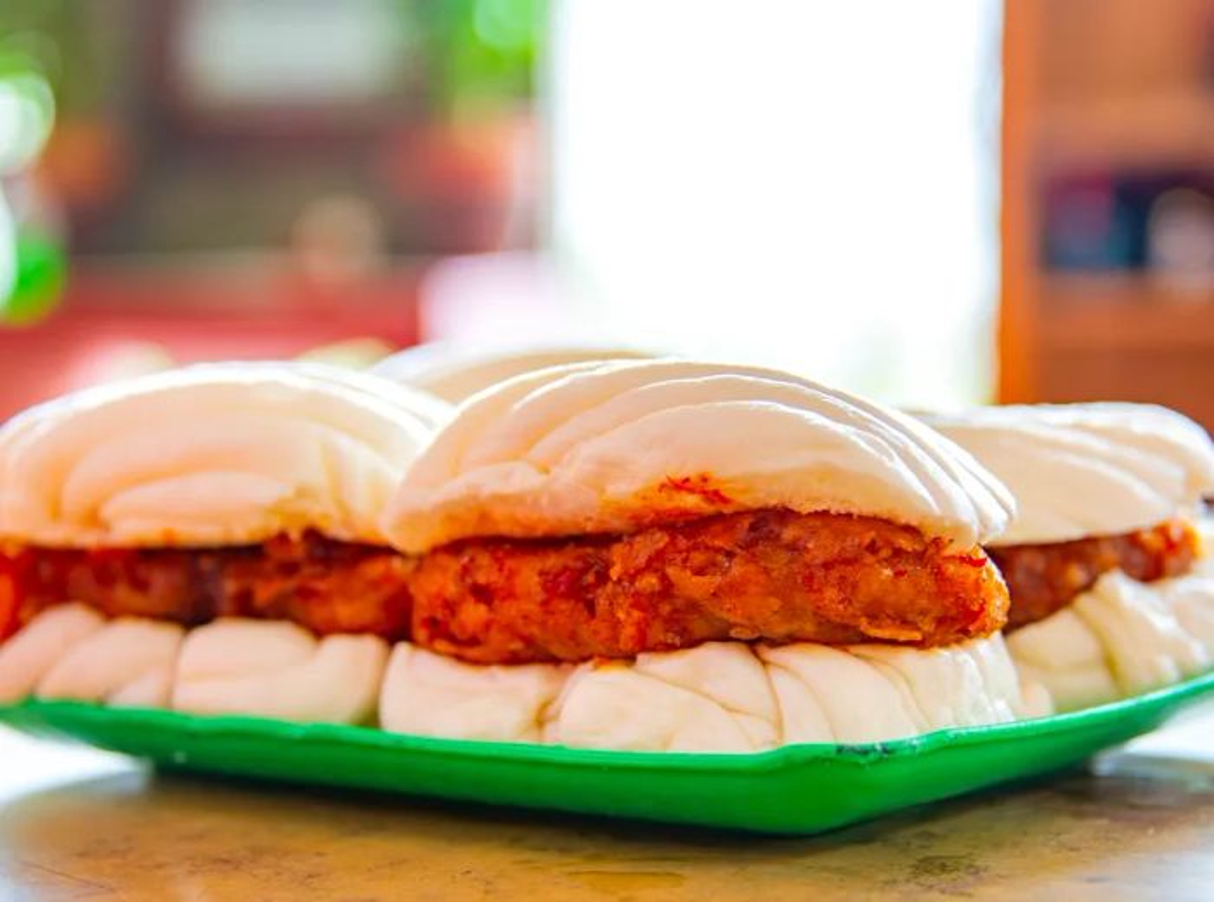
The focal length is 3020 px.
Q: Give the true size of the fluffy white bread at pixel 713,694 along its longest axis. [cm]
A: 10.2
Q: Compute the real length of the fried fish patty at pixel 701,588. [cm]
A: 8.9
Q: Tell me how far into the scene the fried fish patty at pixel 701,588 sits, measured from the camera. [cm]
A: 45.8
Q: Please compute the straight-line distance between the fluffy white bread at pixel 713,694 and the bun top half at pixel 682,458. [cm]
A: 3.6
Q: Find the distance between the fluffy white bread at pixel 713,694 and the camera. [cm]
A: 45.8
